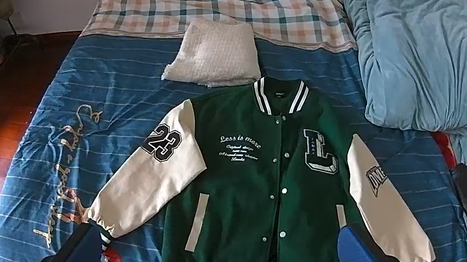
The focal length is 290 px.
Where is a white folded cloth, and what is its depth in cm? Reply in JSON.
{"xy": [214, 54], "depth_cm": 85.6}
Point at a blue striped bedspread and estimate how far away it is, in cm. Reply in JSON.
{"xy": [132, 112], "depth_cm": 81.4}
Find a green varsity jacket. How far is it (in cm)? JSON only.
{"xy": [254, 192], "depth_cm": 66.9}
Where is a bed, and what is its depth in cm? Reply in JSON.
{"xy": [39, 197], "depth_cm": 65.3}
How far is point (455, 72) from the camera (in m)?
0.660
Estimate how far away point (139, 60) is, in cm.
92.4
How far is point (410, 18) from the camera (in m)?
0.787
